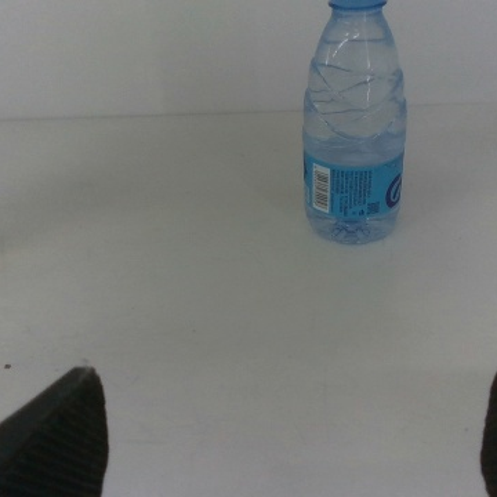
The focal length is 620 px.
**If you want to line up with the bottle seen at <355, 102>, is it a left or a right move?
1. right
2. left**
1. right

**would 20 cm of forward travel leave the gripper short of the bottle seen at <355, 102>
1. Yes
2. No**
1. Yes

